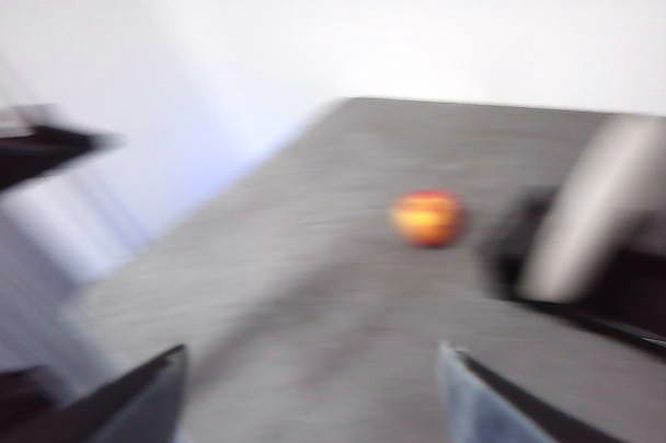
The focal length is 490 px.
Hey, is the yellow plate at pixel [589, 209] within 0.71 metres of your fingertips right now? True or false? true
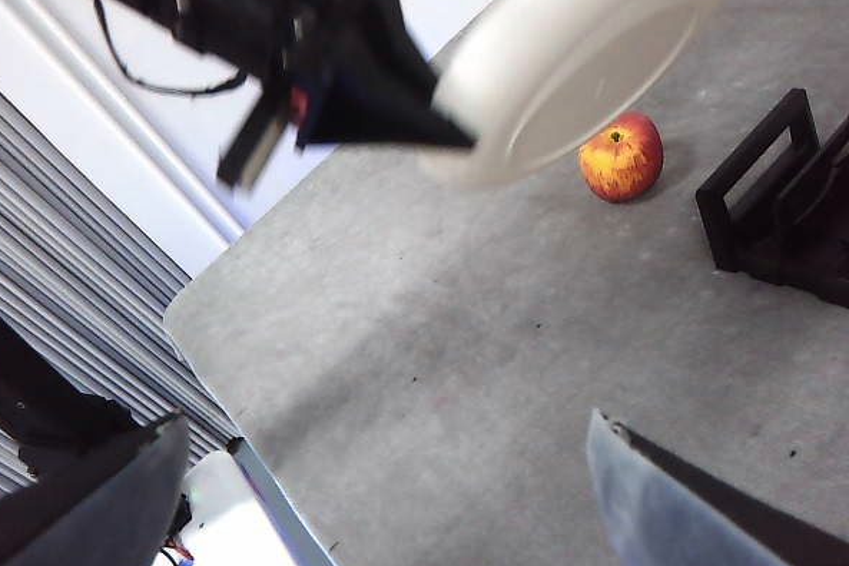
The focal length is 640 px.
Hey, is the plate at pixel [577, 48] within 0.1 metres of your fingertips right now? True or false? false
